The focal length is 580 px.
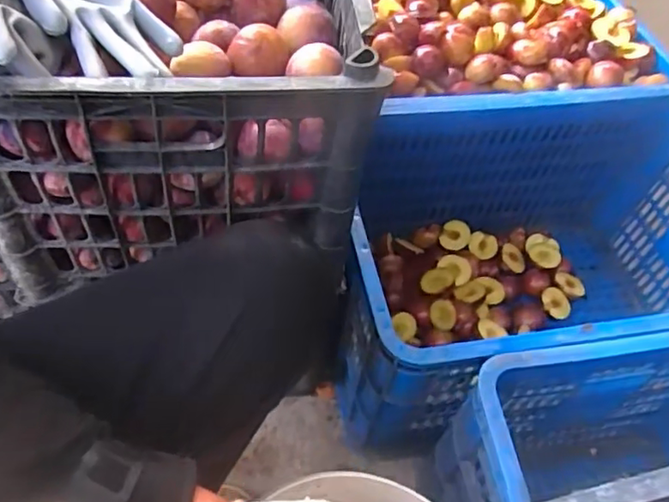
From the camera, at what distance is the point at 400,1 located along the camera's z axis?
0.892 m

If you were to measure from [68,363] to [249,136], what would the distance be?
214mm

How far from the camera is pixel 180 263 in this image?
442 millimetres

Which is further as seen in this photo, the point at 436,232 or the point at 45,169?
the point at 436,232

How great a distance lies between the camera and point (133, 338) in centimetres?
40.6

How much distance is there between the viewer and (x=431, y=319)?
2.765 ft

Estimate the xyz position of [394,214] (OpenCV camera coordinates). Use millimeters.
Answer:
(91, -61, 941)

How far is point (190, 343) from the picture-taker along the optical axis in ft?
1.347

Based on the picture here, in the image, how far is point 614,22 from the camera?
91.7 cm

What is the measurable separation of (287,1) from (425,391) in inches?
17.09

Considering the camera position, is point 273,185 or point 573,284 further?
point 573,284

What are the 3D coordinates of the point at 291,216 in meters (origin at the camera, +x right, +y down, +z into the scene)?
(-0.042, -0.032, 0.531)

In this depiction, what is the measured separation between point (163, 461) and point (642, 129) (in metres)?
0.809

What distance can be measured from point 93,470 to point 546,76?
30.28 inches

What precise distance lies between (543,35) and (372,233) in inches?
15.25

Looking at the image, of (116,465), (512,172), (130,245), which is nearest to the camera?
(116,465)

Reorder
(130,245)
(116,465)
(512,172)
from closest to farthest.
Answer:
(116,465) < (130,245) < (512,172)

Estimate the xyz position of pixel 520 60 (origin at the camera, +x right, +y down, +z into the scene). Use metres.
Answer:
(0.262, -0.274, 0.842)

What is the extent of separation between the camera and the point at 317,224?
0.544 meters

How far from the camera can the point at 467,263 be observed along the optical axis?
3.077 ft

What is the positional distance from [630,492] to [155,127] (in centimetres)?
40.4

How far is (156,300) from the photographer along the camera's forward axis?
1.399 ft
